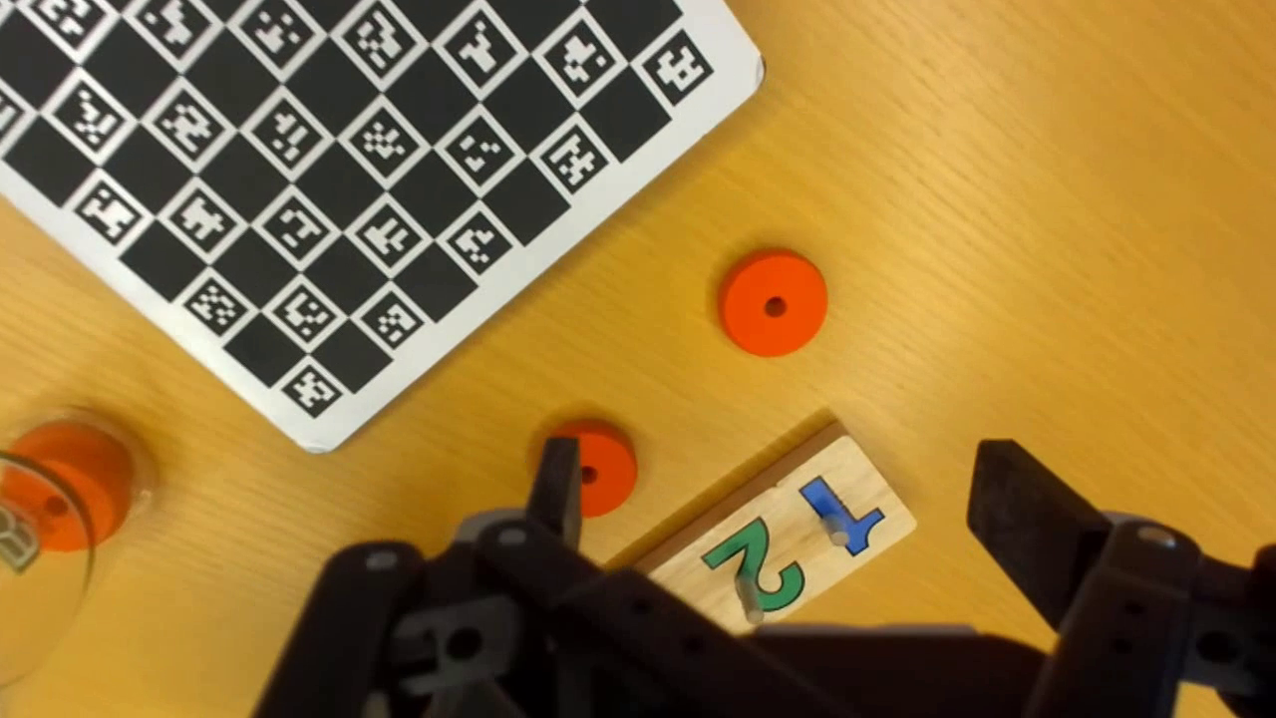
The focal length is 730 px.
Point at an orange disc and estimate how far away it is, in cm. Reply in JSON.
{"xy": [773, 300], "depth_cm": 25.2}
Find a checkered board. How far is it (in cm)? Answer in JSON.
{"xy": [316, 168], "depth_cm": 22.0}
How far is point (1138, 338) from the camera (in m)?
0.272
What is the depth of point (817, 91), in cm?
23.3
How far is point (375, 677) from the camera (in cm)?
8.6
